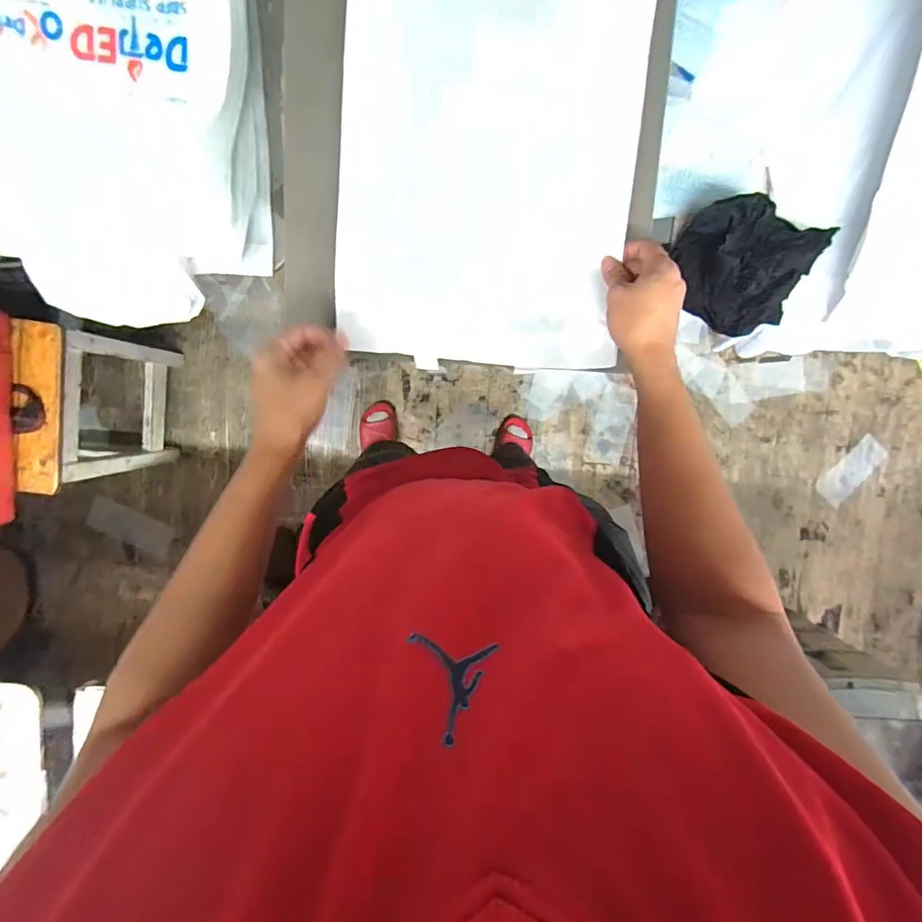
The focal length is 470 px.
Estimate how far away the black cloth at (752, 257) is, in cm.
60.9
